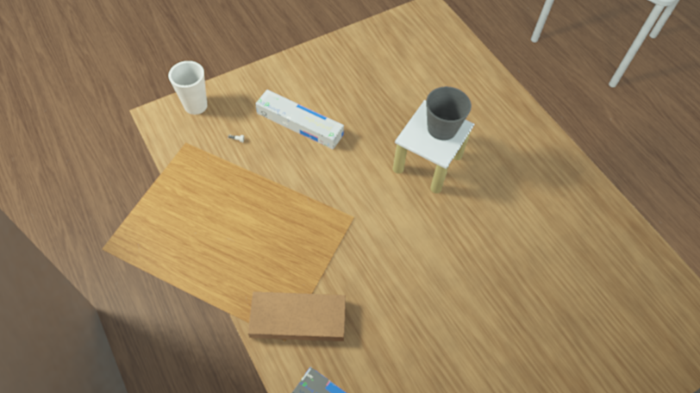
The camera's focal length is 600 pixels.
- In this picture, how far from the camera is the box at pixel column 300, row 119 (cm)? Answer in JSON.
- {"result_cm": 128}
- In this picture, how far from the camera is the surface at column 201, row 385 (cm)? Answer in JSON.
- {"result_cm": 183}
- In this picture, how far from the camera is the cup at pixel column 446, row 109 (cm)? Answer in JSON.
- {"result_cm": 119}
- In this picture, how far from the camera is the surface at column 265, row 333 (cm)? Answer in JSON.
- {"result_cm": 105}
- In this picture, how far from the camera is the surface at column 183, row 13 (cm)? Answer in JSON.
- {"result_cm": 263}
- In this picture, how far from the camera is the surface at column 262, row 50 (cm)? Answer in JSON.
- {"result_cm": 253}
- Say whether the surface at column 377, row 254 is located less than 290 centimetres from the camera that shot this. Answer in JSON.
- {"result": true}
